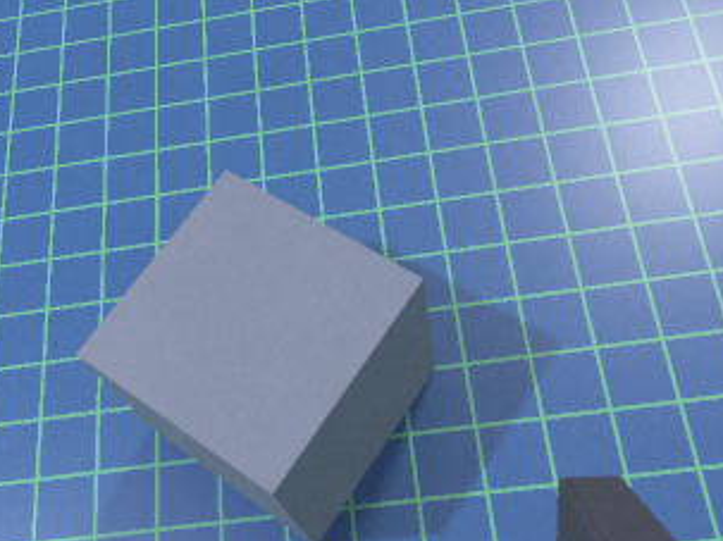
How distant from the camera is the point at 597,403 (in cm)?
21.4

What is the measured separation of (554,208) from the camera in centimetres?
23.6

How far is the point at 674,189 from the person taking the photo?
234mm

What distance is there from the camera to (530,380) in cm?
21.8

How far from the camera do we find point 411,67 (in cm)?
25.9

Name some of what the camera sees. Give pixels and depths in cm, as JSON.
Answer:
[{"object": "cube", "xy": [270, 351], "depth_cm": 17.6}]

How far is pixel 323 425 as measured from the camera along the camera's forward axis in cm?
17.0
